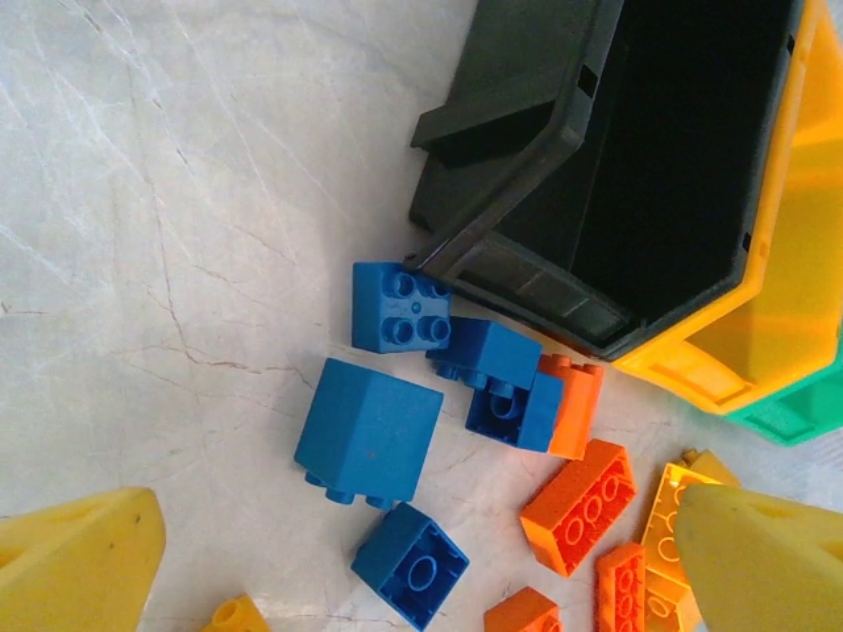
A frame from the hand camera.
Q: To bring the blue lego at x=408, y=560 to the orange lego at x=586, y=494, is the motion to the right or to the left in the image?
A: right
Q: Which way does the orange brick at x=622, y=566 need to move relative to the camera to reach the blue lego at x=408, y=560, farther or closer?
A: closer
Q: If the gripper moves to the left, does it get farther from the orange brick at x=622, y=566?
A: Yes
